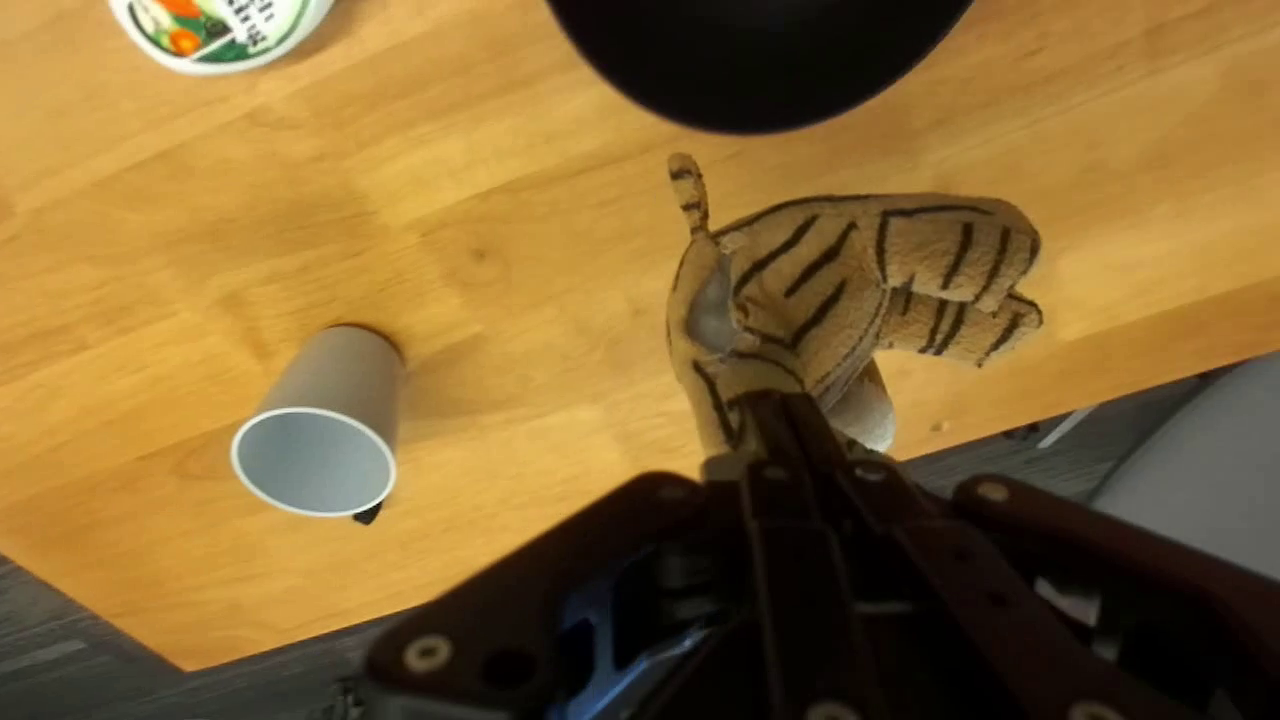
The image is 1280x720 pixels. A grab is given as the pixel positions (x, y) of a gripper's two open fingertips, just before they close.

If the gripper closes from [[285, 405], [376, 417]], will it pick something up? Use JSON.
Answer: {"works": false, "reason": "too_narrow"}

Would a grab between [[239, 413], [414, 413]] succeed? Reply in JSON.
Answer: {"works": true}

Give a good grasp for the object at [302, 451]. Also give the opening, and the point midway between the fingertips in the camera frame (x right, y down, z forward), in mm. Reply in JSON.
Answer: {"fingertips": [[240, 400], [413, 451]], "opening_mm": 90, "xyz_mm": [-168, 34, 394]}

